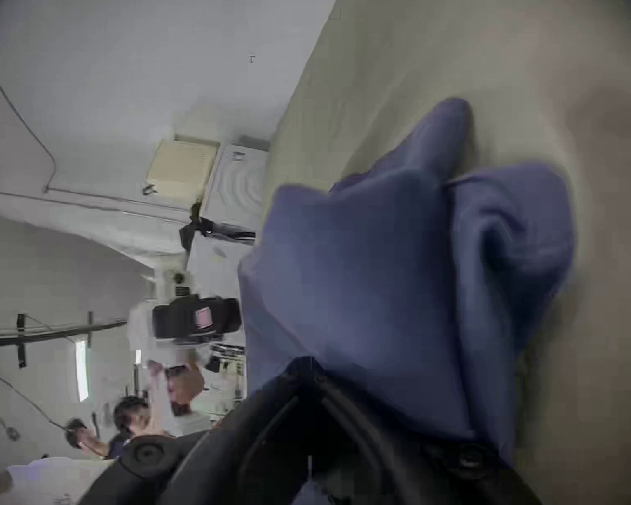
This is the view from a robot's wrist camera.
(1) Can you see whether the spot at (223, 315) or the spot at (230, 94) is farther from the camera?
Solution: the spot at (230, 94)
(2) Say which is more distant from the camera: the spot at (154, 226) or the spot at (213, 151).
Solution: the spot at (154, 226)
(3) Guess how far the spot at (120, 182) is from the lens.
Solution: approx. 182 centimeters
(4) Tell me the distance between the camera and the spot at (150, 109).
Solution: approx. 112 centimeters
